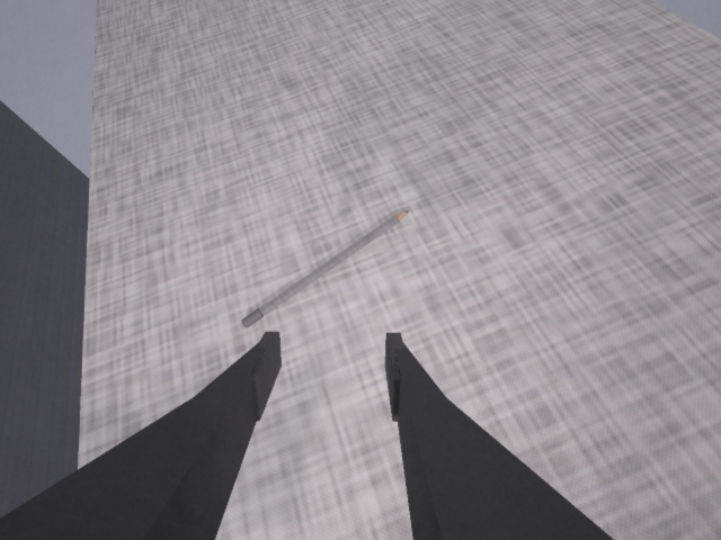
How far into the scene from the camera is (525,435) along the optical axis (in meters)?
0.19

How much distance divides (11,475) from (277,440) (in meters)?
0.54

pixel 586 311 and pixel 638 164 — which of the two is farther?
pixel 638 164

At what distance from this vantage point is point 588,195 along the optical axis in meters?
0.26

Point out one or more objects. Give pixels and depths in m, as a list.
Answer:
- pencil (320, 271): 0.253 m

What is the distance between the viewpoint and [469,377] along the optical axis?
21.2cm

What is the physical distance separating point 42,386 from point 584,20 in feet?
2.93

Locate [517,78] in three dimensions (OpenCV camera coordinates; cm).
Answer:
(14.8, -18.1, 33.4)

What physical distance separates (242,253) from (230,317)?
5.3cm

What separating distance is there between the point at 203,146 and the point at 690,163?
0.41 meters

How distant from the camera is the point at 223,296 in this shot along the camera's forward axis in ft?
0.86

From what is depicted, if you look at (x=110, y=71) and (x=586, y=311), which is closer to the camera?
(x=586, y=311)

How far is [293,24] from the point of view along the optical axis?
1.426 feet

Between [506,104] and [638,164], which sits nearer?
[638,164]

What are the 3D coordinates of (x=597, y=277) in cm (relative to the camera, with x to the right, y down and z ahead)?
(15.5, 0.5, 23.1)

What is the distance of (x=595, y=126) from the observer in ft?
0.96

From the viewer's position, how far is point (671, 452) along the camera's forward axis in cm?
18.1

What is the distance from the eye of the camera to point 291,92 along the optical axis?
0.37m
